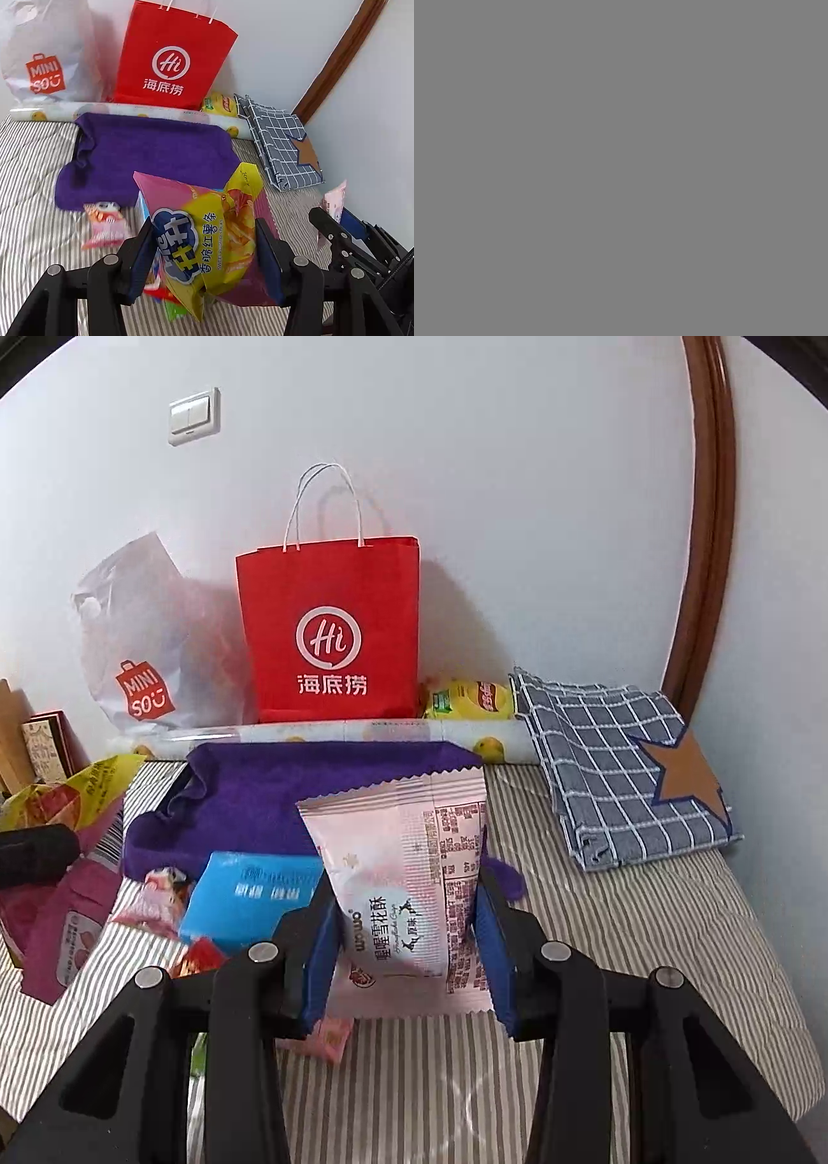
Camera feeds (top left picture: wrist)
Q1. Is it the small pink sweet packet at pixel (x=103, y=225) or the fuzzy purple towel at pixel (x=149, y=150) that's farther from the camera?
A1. fuzzy purple towel

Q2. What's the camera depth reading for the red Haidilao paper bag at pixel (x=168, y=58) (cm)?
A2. 39.2

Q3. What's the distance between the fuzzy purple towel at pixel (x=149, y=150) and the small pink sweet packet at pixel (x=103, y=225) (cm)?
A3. 21.4

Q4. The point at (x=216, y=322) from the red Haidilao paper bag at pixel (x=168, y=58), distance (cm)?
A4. 49.8

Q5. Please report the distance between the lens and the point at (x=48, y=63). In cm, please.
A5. 26.7

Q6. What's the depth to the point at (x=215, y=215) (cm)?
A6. 9.3

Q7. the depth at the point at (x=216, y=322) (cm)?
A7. 22.7

